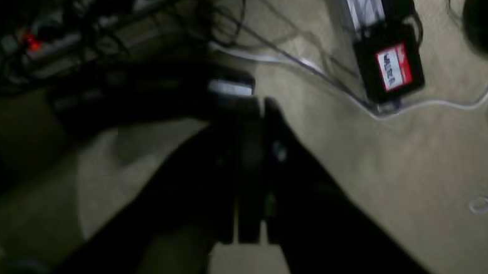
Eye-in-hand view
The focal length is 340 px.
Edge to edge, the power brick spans 9.7 cm.
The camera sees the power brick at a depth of 57.8 cm.
